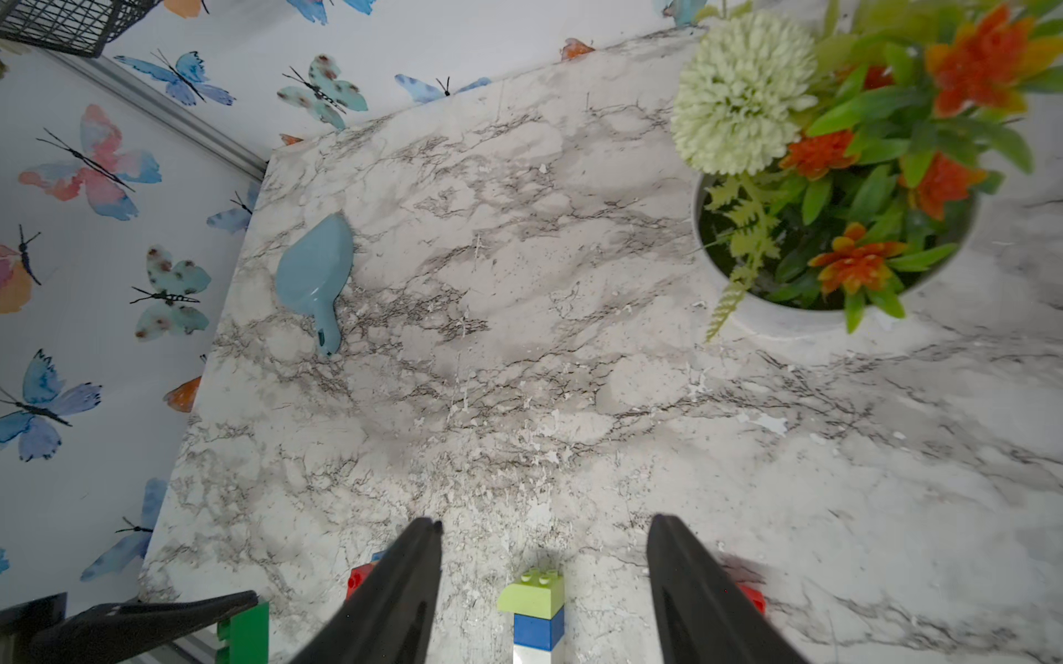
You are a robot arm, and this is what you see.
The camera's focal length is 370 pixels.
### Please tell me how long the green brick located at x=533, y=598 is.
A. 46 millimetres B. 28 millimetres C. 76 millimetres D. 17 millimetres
A

